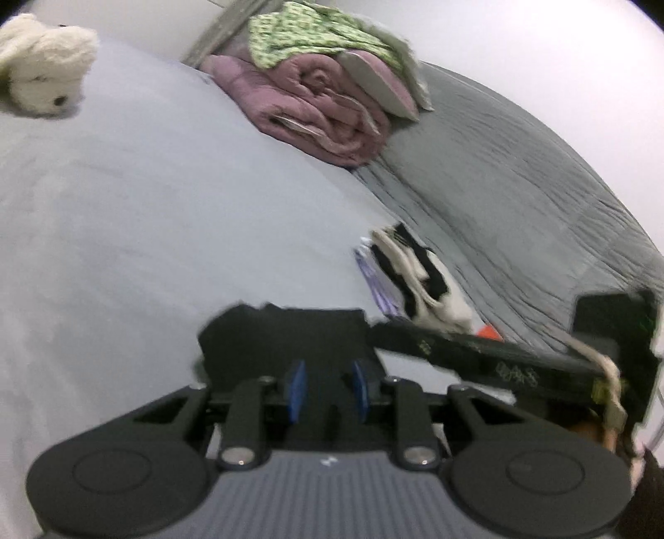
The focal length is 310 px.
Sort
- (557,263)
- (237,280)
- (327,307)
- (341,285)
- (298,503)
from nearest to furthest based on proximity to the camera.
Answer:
1. (298,503)
2. (237,280)
3. (327,307)
4. (341,285)
5. (557,263)

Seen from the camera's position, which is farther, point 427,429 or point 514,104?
point 514,104

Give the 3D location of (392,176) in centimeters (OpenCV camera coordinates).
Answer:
(22.5, -41.0, 101.3)

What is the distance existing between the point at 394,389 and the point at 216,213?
28.7 centimetres

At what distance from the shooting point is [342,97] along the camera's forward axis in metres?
0.82

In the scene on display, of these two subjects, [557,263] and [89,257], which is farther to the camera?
[557,263]

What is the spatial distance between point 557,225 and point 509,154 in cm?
28.5

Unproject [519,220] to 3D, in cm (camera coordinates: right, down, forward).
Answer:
(57.3, -21.9, 78.3)

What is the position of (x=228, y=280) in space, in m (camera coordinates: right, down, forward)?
(-0.084, -0.011, 0.254)

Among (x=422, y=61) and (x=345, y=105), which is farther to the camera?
(x=422, y=61)

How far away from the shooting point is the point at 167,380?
153mm

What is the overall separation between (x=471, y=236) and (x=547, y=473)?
2.999ft

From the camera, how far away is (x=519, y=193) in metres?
0.79

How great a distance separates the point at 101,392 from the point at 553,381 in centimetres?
22.1

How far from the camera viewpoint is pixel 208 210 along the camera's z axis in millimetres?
310

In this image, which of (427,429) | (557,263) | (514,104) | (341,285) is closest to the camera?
(427,429)

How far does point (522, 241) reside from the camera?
770 millimetres

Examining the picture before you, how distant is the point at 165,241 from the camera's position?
0.23 meters

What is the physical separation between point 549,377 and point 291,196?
47.4 centimetres

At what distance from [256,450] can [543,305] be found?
89.2 centimetres

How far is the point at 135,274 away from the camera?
0.613 feet

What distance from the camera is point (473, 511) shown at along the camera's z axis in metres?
0.04

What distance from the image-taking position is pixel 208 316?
0.21 metres
